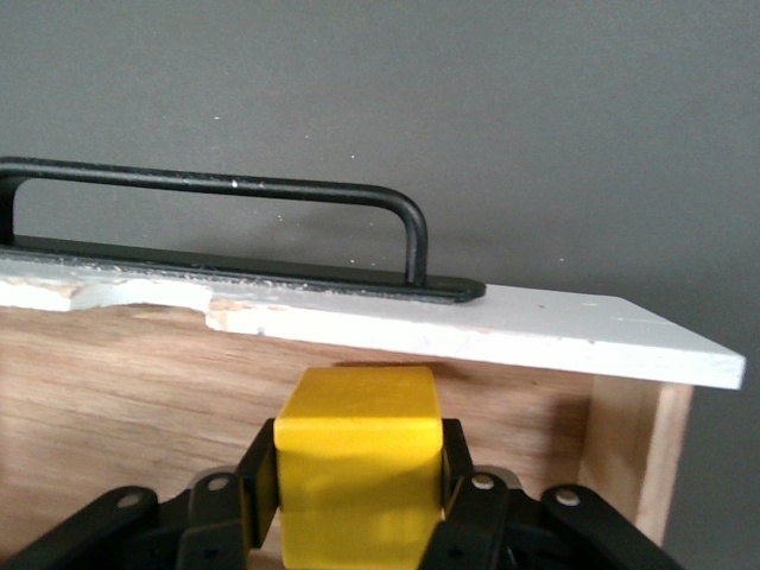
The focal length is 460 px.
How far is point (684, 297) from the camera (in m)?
0.29
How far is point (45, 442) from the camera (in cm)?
21.1
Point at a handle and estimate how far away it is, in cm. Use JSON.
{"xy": [17, 171], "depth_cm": 16.0}
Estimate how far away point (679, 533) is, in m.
0.32
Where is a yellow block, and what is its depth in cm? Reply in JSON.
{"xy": [358, 430], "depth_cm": 12.3}
